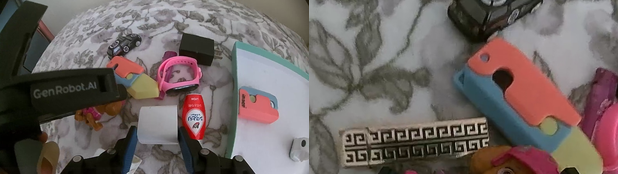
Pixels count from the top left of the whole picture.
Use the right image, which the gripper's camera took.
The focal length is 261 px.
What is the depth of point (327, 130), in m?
0.13
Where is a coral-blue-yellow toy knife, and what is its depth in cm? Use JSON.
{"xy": [525, 105], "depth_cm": 14.0}
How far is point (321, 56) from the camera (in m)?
0.14
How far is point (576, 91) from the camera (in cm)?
17.3
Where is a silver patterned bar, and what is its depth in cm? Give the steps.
Pixel: (415, 145)
Opposite edges: (413, 126), (415, 159)
Apparent size = √((415 − 413)² + (159 − 126)²) = 33 px
True size ≈ 1.7 cm
Depth = focal length × true size / apparent size = 261 × 1.7 / 33 = 13.4 cm
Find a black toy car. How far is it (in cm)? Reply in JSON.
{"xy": [497, 3], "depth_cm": 14.4}
